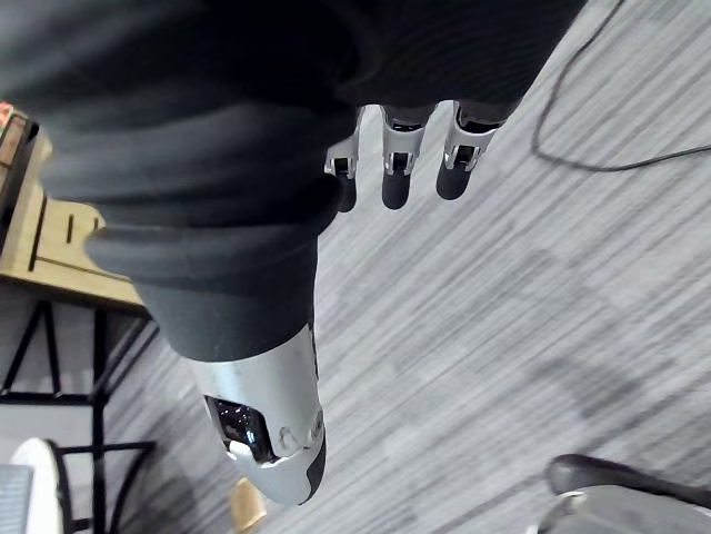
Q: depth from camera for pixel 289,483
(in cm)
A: Approximately 11.1 centimetres.
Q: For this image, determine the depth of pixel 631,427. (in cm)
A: It's about 45.6 centimetres away.
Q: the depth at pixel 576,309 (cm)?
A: The camera is 53.4 centimetres from pixel 576,309.
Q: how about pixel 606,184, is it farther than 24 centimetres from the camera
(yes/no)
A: yes
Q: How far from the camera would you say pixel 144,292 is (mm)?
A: Roughly 73 millimetres.
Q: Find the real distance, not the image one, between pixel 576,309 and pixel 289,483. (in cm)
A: That's roughly 57.1 centimetres.
